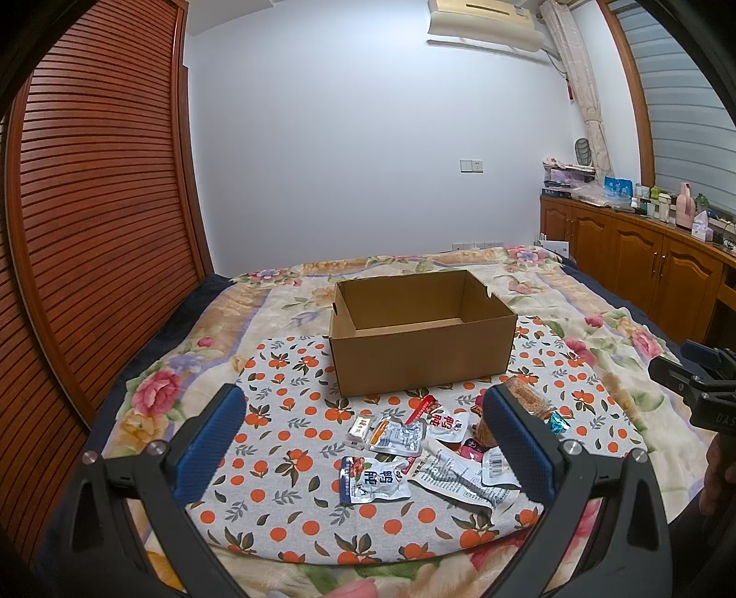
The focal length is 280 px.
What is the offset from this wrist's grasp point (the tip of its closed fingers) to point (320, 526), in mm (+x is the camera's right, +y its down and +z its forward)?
(-53, 226, 126)

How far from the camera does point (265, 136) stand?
159.7cm

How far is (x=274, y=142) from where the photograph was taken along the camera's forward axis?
162.4cm

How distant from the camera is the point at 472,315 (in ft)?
1.984

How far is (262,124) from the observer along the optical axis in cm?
155.4

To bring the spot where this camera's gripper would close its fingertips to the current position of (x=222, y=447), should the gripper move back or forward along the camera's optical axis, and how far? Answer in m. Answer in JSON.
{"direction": "back", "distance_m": 0.045}

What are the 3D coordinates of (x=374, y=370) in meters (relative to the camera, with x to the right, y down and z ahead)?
(0.015, 0.105, 0.444)

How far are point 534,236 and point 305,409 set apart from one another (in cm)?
219.3

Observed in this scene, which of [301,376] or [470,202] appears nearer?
[301,376]

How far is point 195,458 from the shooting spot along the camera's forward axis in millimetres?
66

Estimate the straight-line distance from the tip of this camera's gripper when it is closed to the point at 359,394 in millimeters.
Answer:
357

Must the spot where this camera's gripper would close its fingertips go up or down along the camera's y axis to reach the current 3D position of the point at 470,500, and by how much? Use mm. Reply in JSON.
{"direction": "down", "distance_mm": 195}

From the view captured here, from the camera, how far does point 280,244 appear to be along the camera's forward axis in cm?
193.5

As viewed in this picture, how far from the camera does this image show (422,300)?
2.143ft

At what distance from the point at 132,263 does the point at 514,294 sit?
1159 mm

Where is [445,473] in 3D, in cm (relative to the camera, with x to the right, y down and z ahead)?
(10.0, 21.1, 30.0)

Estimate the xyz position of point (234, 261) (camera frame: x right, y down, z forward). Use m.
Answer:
(-0.991, -0.330, 1.970)

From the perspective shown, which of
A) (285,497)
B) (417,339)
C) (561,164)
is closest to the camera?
(285,497)

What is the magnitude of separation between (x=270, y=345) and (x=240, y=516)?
0.423 metres

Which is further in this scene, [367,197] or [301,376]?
[367,197]

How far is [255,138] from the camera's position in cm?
159.6

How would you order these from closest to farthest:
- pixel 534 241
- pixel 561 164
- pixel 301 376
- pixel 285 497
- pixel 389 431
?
pixel 285 497 < pixel 389 431 < pixel 301 376 < pixel 561 164 < pixel 534 241

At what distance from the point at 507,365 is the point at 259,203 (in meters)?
1.865

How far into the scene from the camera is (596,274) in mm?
1303

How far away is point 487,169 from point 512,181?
22.7 cm

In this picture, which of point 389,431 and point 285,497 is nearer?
point 285,497

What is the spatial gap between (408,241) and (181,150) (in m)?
1.555
